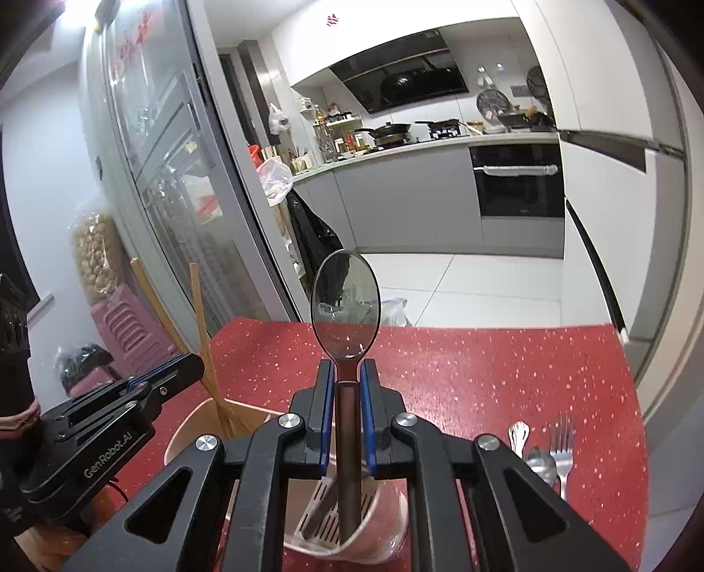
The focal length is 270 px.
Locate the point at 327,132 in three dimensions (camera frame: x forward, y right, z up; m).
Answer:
(1.965, -0.149, 1.421)

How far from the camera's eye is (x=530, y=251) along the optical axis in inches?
53.89

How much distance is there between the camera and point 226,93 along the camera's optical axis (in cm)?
35.0

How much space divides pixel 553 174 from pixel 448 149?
2.108 feet

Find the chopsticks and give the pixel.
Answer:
(203,335)

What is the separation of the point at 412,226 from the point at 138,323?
70.61 inches

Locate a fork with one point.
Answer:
(561,445)

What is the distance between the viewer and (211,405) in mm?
184

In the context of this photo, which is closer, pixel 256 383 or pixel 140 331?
pixel 256 383

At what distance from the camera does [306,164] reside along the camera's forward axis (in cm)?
205.8

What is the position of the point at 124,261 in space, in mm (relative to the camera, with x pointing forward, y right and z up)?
(1071, -1163, 210)

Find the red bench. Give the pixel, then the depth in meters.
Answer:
(484,365), 0.292 meters

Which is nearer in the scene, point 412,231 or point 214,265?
point 214,265

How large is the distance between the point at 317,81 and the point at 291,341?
2292mm

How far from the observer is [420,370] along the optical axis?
32.3 centimetres

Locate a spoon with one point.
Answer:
(346,304)

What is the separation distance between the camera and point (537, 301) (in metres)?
1.095

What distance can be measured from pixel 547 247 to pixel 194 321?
76.01 inches

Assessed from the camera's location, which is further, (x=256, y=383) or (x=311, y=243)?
(x=311, y=243)

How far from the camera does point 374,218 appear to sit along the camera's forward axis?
1.930 m

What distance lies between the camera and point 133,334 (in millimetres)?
1064
